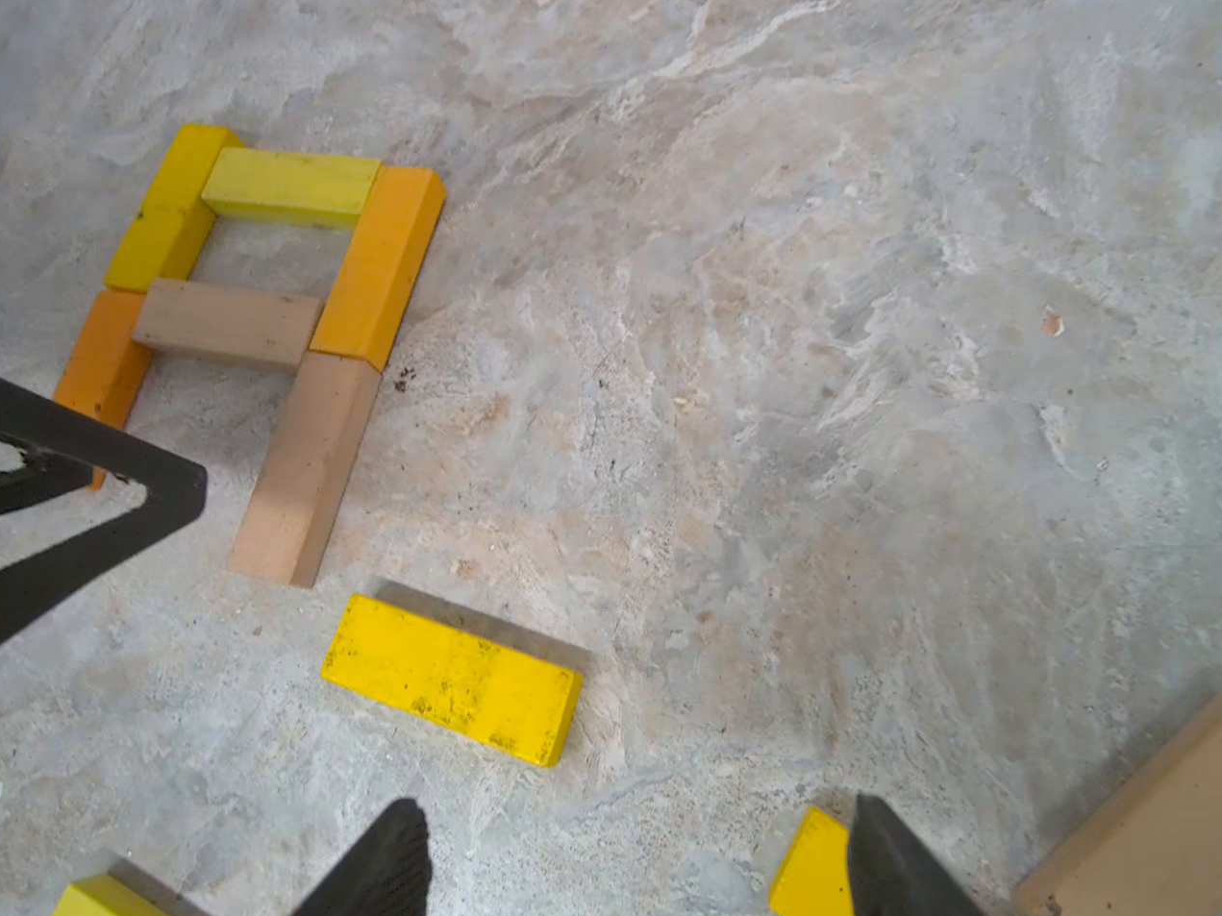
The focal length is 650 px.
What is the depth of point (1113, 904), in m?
0.181
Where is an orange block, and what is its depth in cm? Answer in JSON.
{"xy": [107, 367], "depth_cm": 29.9}
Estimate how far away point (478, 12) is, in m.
0.356
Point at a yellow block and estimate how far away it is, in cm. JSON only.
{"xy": [478, 688], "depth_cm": 22.7}
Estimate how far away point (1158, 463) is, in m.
0.227
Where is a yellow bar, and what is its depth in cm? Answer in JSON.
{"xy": [261, 187], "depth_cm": 32.0}
